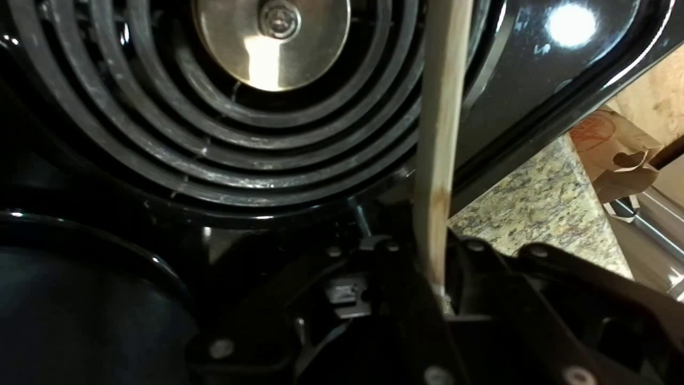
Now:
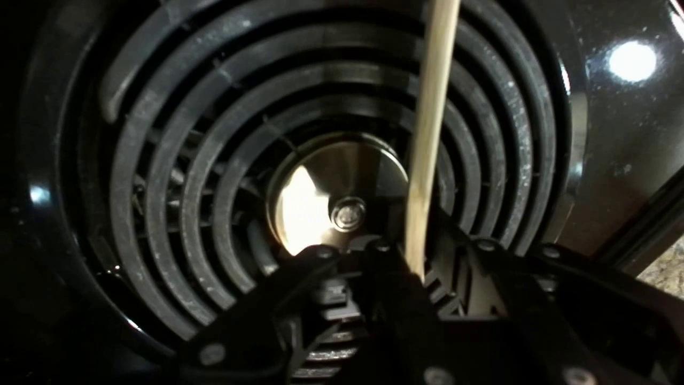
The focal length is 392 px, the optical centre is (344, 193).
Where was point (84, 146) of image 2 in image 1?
out of view
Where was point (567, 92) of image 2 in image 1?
out of view
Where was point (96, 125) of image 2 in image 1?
out of view
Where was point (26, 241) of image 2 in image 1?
out of view
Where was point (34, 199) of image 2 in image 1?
out of view
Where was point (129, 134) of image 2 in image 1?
out of view
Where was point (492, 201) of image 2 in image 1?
[423, 44]
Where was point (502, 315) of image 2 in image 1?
on the gripper
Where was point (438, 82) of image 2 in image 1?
out of view
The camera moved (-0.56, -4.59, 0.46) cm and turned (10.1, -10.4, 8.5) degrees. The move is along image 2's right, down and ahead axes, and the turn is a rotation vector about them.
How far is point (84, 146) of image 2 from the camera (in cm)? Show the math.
Match in image 1: out of view, so can't triangulate
Estimated depth ≈ 14.0 cm
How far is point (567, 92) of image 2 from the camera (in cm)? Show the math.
Match in image 1: out of view, so can't triangulate
Estimated depth ≈ 16.3 cm
